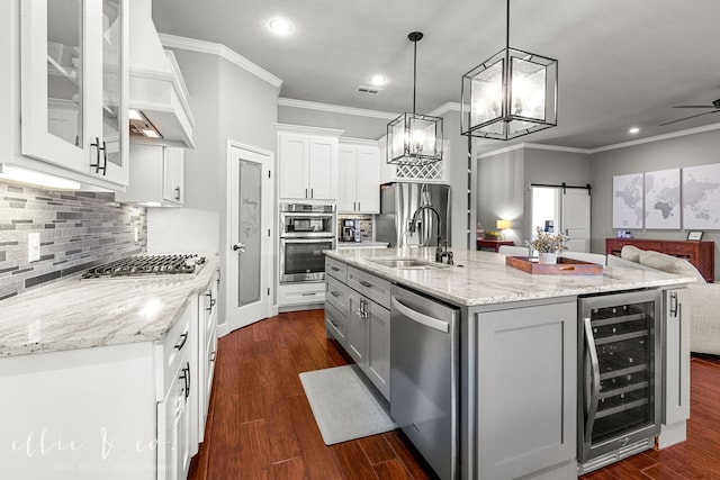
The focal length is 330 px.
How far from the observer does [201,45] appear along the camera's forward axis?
136 inches

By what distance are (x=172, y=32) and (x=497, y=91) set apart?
314cm

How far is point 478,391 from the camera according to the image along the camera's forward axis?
4.45 feet

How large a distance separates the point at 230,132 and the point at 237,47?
2.87 ft

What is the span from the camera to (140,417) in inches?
37.2

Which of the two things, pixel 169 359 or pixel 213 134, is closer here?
pixel 169 359

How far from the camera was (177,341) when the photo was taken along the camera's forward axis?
47.1 inches

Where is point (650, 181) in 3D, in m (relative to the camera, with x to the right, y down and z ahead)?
(5.81, -1.17, 6.69)

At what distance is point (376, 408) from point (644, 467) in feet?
4.69

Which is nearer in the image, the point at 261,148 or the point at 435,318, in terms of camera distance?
the point at 435,318

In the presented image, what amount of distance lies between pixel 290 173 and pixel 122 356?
369cm

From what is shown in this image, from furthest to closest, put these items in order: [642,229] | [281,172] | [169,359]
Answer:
[642,229], [281,172], [169,359]

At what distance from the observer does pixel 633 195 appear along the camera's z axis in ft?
22.9

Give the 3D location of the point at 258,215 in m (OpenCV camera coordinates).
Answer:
(-1.24, -0.30, 4.08)

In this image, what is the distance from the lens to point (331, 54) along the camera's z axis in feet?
12.1

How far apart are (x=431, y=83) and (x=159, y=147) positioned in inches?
134

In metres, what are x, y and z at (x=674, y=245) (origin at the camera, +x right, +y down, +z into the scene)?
(5.74, 0.10, 6.12)

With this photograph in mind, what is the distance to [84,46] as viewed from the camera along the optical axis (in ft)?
3.52

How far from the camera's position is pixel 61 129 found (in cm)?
93

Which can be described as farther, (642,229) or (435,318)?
(642,229)

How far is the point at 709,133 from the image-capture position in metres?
5.89

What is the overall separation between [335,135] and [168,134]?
2.93 meters

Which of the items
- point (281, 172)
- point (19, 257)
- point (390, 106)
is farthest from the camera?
point (390, 106)
